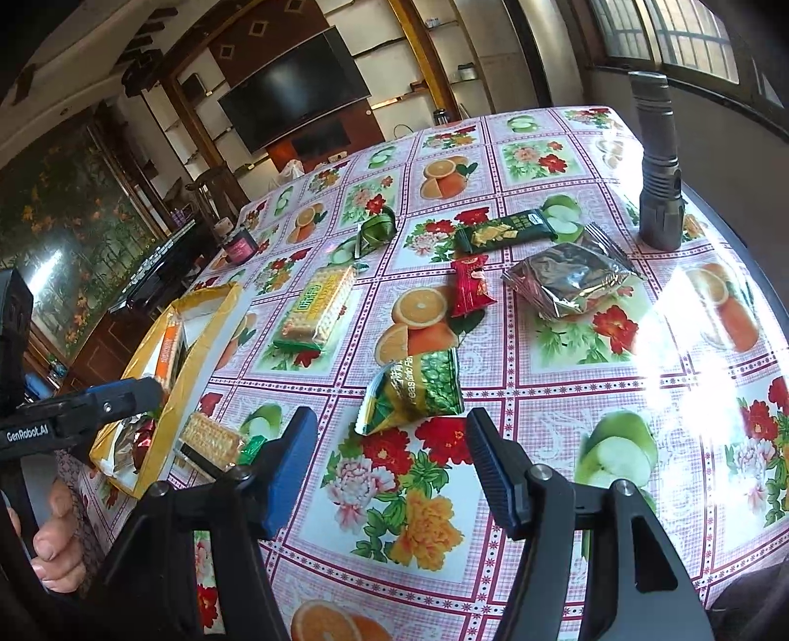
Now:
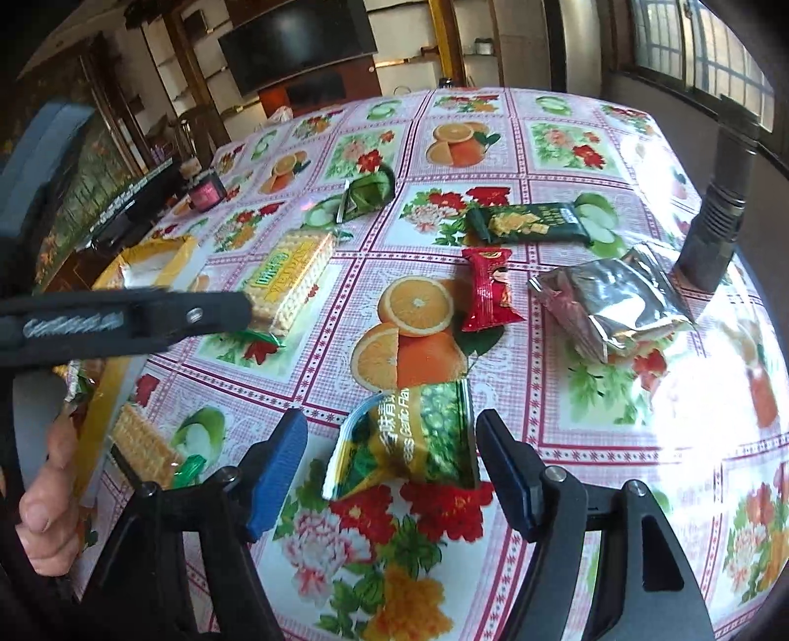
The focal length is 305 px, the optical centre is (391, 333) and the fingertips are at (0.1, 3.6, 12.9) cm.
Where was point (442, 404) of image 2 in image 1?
[437, 364]
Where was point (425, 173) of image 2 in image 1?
[421, 208]
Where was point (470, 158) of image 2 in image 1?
[455, 189]
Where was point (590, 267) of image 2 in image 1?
[545, 252]
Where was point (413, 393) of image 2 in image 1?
[415, 358]
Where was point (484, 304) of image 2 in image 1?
[465, 296]
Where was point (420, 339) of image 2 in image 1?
[423, 330]
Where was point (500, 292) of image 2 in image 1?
[476, 285]
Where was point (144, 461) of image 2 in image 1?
[213, 448]
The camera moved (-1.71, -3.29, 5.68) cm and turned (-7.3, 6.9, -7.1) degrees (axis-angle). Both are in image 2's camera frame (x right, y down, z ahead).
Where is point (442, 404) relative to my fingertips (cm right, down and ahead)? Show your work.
Same point in image 1: (437, 364)
Lens distortion: small
Corrected for the turn = (437, 364) rotated by (7.3, -6.9, 7.1) degrees = (398, 328)
Shift in y = 328 - 404 = -76 px
Pixels from centre = 328 - 333 = -5 px
Depth = (focal length * move down - pixels from centre * move ahead) / shift = (305 * (-3.29) - (-5) * 5.68) / (-76) = (-1003.45 - (-28.4)) / (-76) = -975.05 / (-76) = 12.8 cm
Right of the camera = (x - centre x) * depth / focal length = (442 - 391) * 12.8 / 305 = 2.1 cm
Down from the camera = (y - centre y) * depth / focal length = (404 - 333) * 12.8 / 305 = 3.0 cm
From the fingertips = (right, down, depth) - fingertips = (2.1, 3.0, 12.8) - (0.1, 3.6, 12.9) = (2.0, -0.6, -0.1) cm
Would the fingertips close on that exact spot? maybe
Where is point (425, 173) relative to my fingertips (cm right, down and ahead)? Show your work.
Same point in image 1: (421, 208)
Lens distortion: large, but it has little effect on this depth
Corrected for the turn = (421, 208) rotated by (7.3, -6.9, 7.1) degrees = (403, 164)
Shift in x = 403 - 425 = -22 px
Pixels from centre = 403 - 391 = 12 px
Depth = (focal length * move right - pixels from centre * move ahead) / shift = (305 * (-1.71) - 12 * 5.68) / (-22) = (-521.55 - 68.16) / (-22) = -589.71 / (-22) = 26.8 cm
Right of the camera ~ 3.4 cm
Down from the camera ~ -15.7 cm
From the fingertips = (right, down, depth) - fingertips = (3.4, -15.7, 26.8) - (0.1, 3.6, 12.9) = (3.3, -19.3, 13.9) cm
Would the fingertips close on that exact spot? no
